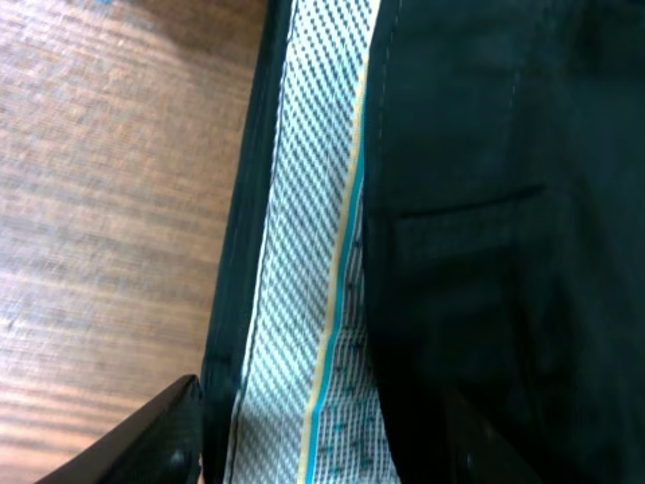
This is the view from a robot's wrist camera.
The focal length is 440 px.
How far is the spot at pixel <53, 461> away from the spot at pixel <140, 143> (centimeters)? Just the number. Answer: 9.8
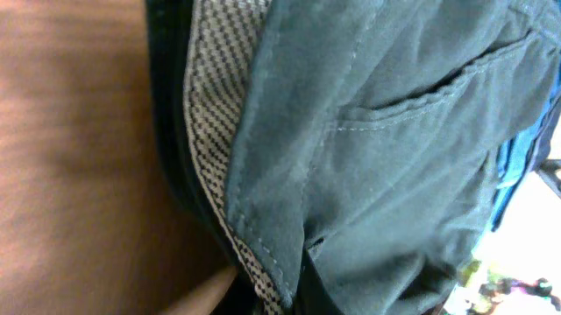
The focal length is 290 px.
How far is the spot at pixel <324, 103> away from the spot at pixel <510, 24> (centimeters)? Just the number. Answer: 28.1
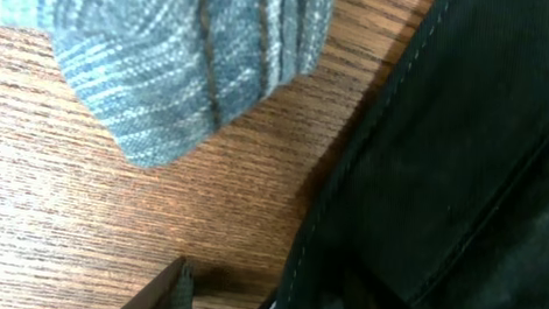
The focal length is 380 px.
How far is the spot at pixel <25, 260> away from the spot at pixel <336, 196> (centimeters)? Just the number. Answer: 7.7
